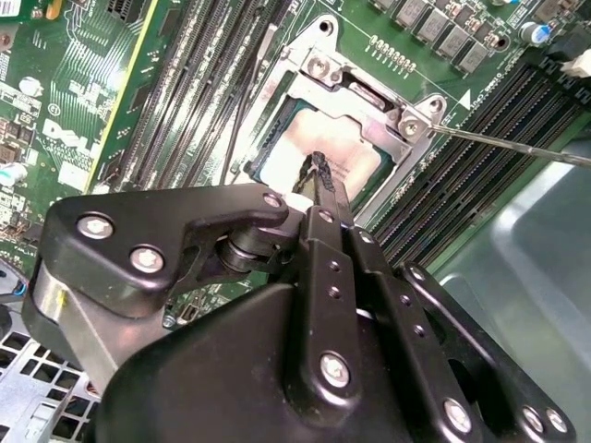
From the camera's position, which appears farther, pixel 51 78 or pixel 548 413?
pixel 51 78

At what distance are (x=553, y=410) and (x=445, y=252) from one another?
11.1 cm

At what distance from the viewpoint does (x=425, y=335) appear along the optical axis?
3.40 inches

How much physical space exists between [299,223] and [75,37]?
0.117 meters

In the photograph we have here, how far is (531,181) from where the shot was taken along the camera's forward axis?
17.4 cm

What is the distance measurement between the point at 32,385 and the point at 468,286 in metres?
0.260

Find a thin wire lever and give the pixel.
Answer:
(517, 145)

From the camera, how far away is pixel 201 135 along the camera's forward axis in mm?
161

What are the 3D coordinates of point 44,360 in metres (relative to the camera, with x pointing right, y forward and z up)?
(-0.162, 0.235, -0.092)

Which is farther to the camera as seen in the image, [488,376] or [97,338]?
[488,376]

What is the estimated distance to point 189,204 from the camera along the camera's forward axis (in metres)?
0.095

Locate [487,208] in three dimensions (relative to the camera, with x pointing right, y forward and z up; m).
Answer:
(0.095, 0.179, 0.005)

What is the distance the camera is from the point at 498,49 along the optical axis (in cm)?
14.5

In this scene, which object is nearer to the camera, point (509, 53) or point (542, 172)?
point (509, 53)

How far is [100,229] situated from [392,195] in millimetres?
135

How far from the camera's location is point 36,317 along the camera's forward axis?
0.080m

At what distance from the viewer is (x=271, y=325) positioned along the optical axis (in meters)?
0.078

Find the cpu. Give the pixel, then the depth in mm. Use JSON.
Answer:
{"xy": [346, 147], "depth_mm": 159}

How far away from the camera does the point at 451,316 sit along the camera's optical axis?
10.8cm
